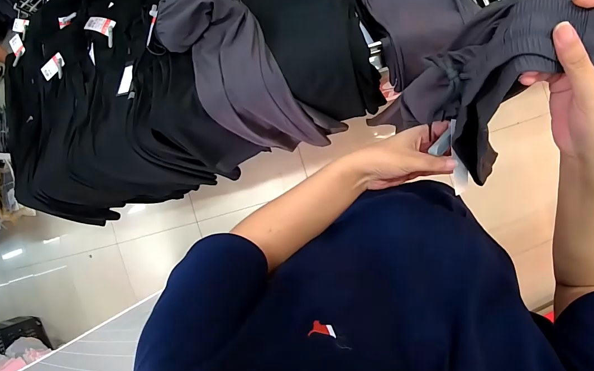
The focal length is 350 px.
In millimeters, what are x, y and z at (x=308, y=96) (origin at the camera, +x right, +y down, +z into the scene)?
(21, -179, 678)

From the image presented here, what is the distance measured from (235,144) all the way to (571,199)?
0.686m

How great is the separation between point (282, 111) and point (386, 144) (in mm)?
350

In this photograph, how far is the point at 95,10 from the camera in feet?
2.501

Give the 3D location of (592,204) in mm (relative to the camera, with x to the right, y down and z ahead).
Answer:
(250, 26, 216)

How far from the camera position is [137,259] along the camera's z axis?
173.1 cm

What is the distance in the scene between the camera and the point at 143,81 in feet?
2.484

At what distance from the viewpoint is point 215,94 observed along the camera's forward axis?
0.671 metres

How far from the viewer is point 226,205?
1509 mm

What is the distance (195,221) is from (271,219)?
1.242 m

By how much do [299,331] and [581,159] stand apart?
0.262 m

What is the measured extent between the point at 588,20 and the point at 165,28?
2.678ft

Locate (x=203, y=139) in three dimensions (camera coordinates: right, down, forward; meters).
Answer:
(-0.213, -0.096, 0.746)

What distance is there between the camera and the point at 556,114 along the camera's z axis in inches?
8.22

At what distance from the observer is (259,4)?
710 mm

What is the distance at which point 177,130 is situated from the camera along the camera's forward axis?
0.716 m

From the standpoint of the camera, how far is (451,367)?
22.0 centimetres
